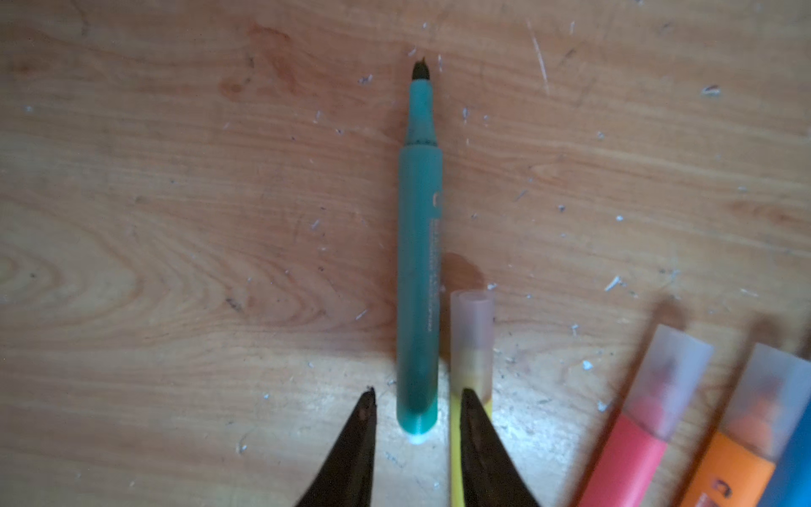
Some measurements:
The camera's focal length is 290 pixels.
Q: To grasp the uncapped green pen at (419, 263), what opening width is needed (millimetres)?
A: 14 mm
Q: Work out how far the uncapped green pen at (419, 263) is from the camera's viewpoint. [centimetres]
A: Approximately 9.4 cm.
